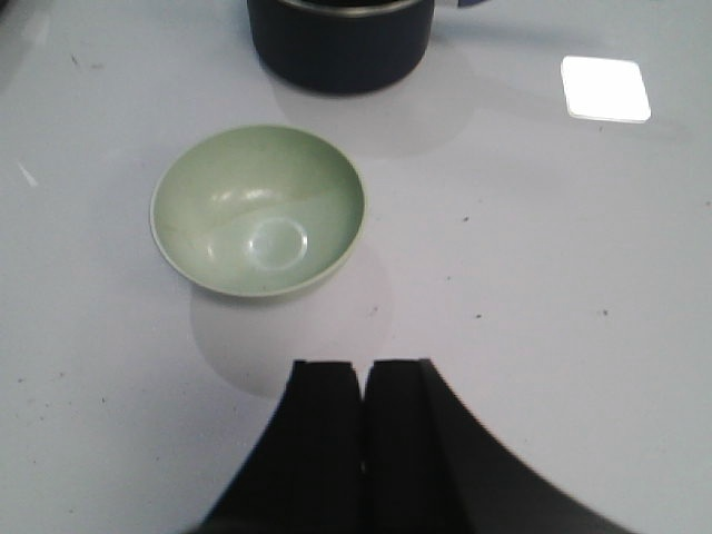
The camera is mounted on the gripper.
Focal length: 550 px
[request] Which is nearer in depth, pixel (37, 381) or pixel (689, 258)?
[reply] pixel (37, 381)
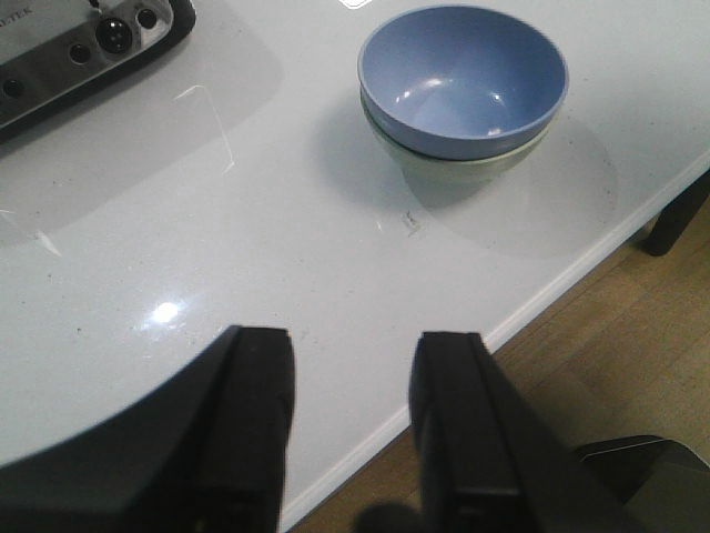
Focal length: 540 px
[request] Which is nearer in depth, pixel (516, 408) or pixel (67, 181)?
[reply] pixel (516, 408)
